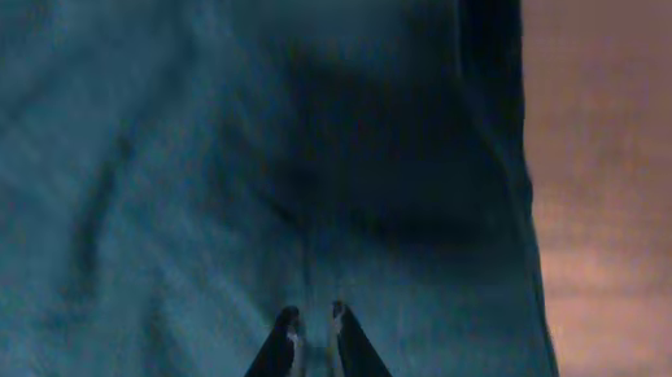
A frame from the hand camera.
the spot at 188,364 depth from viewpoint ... 14.4cm
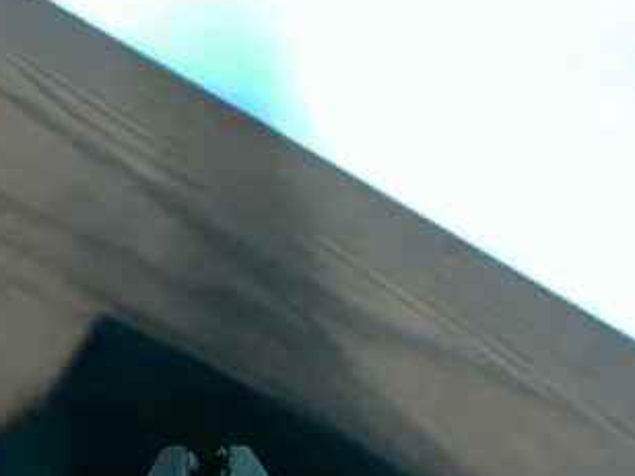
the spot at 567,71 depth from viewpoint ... 30.9cm
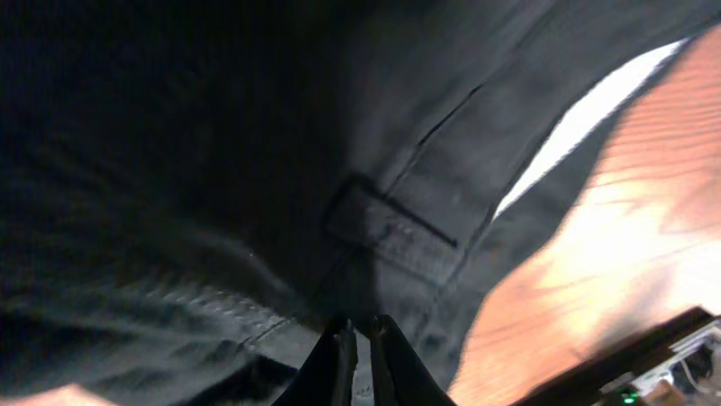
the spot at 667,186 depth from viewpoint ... 23.3cm
